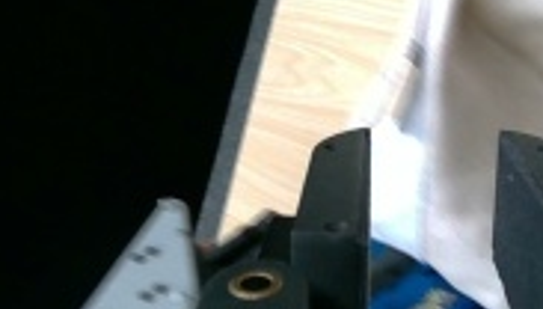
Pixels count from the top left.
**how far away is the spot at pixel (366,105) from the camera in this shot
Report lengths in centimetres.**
48.8

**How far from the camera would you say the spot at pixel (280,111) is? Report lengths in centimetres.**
56.4

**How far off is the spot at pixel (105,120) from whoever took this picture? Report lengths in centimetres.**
128.5

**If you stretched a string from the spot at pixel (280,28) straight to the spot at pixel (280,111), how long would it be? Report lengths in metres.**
0.075

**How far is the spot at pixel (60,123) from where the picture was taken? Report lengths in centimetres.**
122.6

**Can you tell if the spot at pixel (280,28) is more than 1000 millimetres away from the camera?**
No

